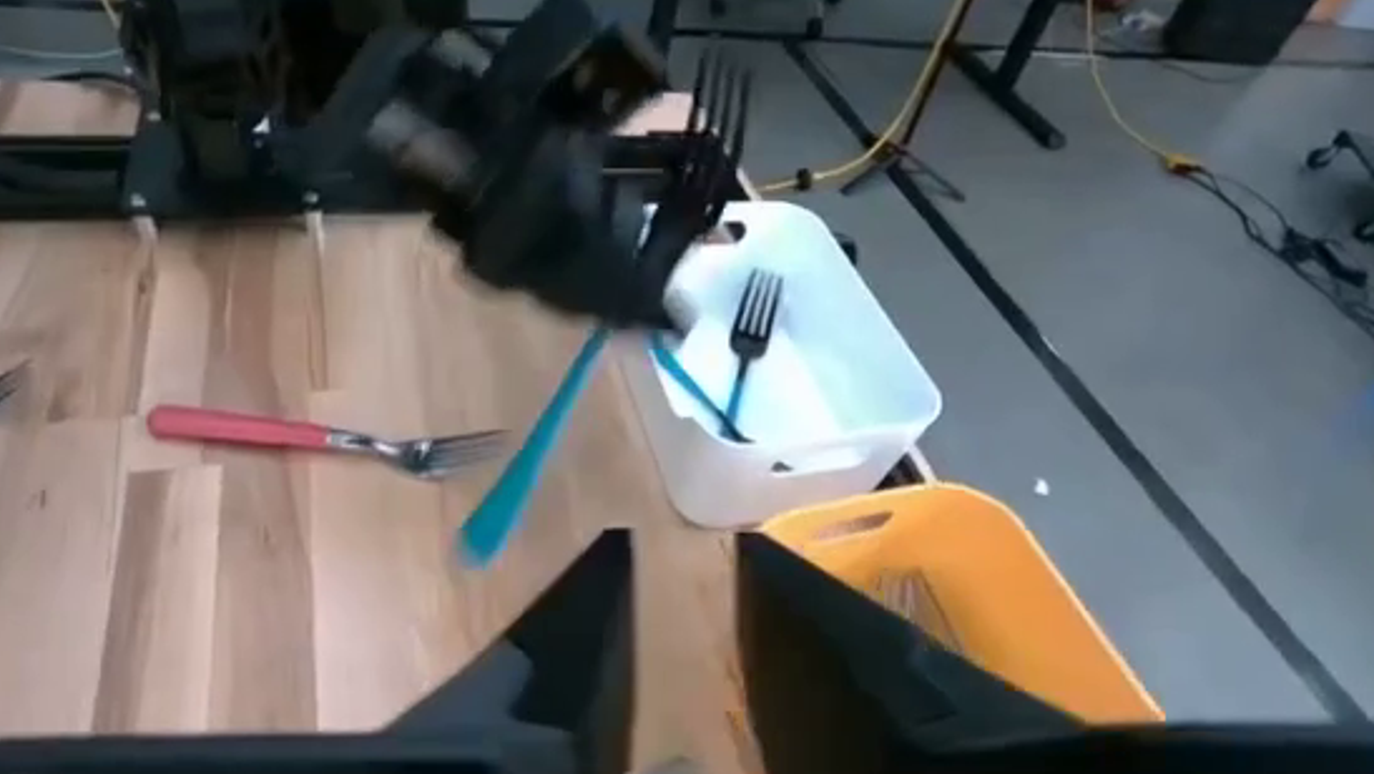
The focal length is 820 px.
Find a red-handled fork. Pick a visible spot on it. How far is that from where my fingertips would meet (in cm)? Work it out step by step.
Where the fingertips would meet: pixel (697, 559), depth ≈ 10.9 cm
Red-handled fork: pixel (428, 458), depth ≈ 44.7 cm
Forward = object depth - fingertip depth = 44.7 - 10.9 = 33.8 cm
Right of the fingertips ≈ -11.5 cm
Down from the fingertips ≈ 0.3 cm
Total distance = √(forward² + right² + down²) = √(33.8² + (-11.5)² + 0.3²) = 35.7 cm
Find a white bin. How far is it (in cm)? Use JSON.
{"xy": [840, 395], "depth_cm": 49.6}
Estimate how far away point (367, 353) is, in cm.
49.8
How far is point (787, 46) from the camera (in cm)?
307.2
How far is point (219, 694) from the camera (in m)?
0.349
